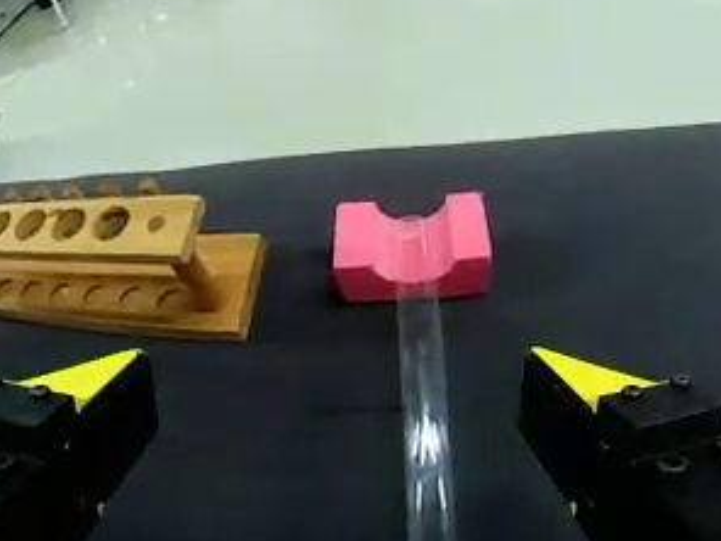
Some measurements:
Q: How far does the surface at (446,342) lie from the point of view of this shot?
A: approx. 0.263 meters
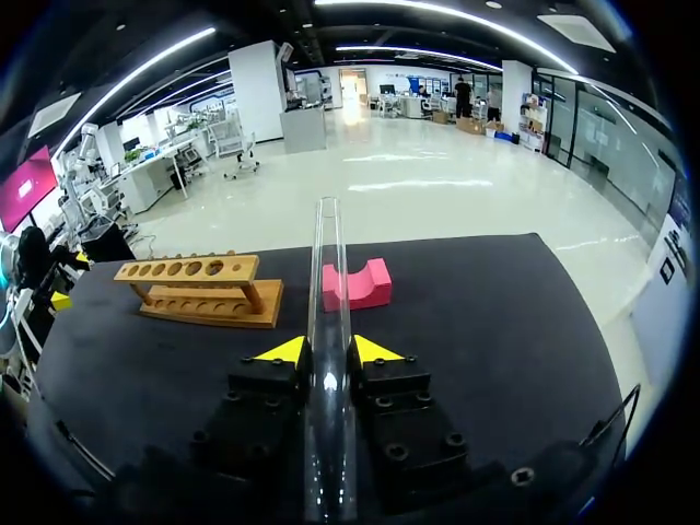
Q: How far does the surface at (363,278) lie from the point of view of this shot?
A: approx. 0.268 meters
